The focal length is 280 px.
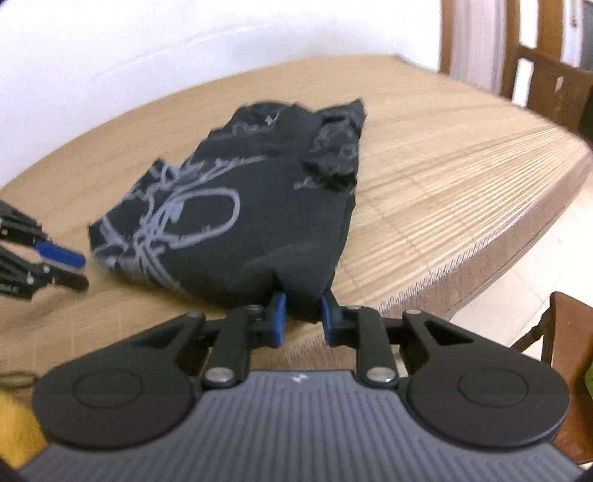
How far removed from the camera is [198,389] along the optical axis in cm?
5.6

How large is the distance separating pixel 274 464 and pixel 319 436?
10mm

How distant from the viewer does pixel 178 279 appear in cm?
15.0

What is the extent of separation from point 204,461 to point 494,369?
0.069 m

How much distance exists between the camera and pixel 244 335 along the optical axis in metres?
0.081

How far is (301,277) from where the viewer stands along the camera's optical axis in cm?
13.4

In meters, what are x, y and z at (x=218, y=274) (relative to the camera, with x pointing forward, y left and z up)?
(0.145, 0.046, -0.010)

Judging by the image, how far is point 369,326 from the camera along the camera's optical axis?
0.088 meters

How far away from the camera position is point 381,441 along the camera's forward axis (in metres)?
0.041

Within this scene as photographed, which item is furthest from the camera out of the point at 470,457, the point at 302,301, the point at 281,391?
the point at 302,301

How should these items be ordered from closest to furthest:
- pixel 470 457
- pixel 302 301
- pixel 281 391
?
1. pixel 470 457
2. pixel 281 391
3. pixel 302 301

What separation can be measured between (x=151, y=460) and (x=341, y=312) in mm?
84

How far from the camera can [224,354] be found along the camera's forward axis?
7.0 centimetres

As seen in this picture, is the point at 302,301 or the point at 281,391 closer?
the point at 281,391

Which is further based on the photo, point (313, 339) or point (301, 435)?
point (313, 339)

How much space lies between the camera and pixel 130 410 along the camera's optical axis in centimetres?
4.3

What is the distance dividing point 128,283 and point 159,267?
0.067 metres

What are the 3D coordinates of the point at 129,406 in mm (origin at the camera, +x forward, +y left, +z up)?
(44, 37, -33)

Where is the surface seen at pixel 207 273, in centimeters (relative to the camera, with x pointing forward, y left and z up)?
(14.6, 5.2, -1.0)

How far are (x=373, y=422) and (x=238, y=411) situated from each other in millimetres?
27

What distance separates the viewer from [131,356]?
0.197ft

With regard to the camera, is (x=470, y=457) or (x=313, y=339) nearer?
(x=470, y=457)

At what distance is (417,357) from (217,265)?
11.1 cm
